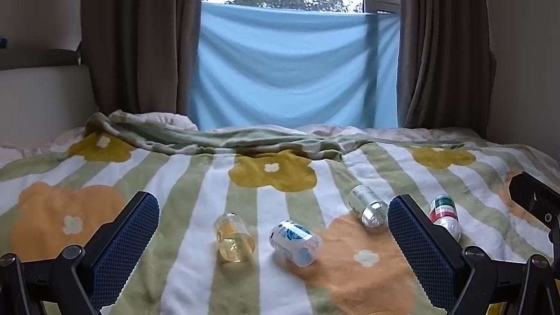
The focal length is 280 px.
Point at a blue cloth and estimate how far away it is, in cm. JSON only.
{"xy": [297, 66], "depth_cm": 130.1}
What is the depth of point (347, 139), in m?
0.930
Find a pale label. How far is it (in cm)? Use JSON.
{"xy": [368, 206], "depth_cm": 51.3}
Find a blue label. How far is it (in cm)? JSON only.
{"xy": [295, 242], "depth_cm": 40.3}
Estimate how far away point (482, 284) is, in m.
0.048
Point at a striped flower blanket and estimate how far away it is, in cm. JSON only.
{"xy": [275, 311], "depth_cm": 30.8}
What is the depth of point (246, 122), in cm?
133.0
